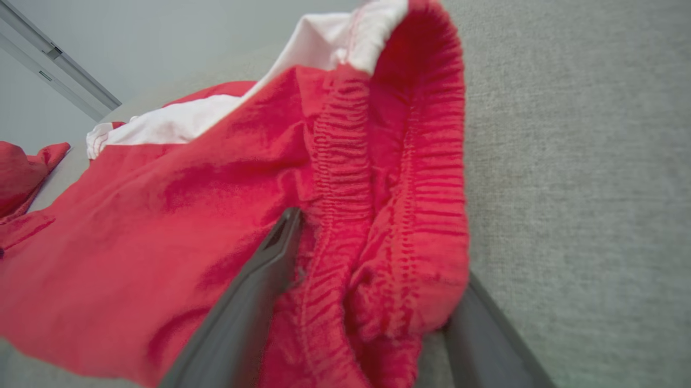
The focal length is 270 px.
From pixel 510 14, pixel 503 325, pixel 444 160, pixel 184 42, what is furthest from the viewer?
pixel 184 42

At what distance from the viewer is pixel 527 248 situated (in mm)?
75

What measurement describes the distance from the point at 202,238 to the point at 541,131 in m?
0.133

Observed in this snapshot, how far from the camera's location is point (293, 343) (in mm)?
79

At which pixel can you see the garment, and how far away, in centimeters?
[216,177], 11.2 centimeters

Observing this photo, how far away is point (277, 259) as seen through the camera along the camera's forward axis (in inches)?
3.17

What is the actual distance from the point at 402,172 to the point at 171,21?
78.9cm

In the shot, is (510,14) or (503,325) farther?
(510,14)

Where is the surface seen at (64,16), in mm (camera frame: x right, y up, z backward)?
(-755, 475, -662)

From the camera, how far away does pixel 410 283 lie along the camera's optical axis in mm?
69

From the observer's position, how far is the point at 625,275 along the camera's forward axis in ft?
0.209

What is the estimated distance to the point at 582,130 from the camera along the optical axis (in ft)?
0.289

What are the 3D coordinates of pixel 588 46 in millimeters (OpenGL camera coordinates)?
(104, 63, -109)

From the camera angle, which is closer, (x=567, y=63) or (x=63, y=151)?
(x=567, y=63)

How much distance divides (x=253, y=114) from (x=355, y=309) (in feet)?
0.269

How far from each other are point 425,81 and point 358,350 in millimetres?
85

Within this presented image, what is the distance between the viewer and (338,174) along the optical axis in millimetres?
85

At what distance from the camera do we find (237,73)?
25.9cm
